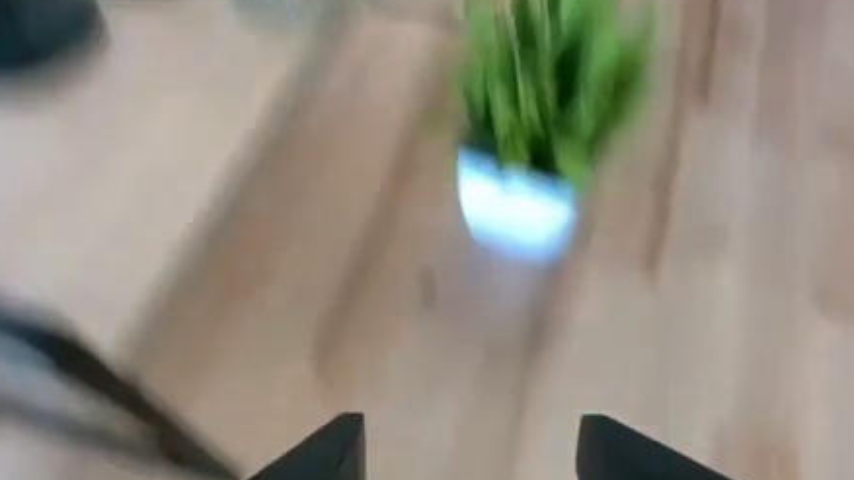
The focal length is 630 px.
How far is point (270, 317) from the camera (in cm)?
35.8
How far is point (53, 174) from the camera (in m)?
0.216
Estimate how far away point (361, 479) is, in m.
0.098
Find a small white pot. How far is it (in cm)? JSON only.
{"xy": [521, 209], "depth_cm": 33.4}
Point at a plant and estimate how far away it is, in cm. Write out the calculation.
Pixel: (560, 49)
Edge pixels: (463, 66), (646, 83)
Size in pixels = √((646 − 463)² + (83 − 66)²) = 184 px
Actual size ≈ 8.5 cm
Depth = focal length × actual size / size in pixels = 630 × 8.5 / 184 = 29.1 cm
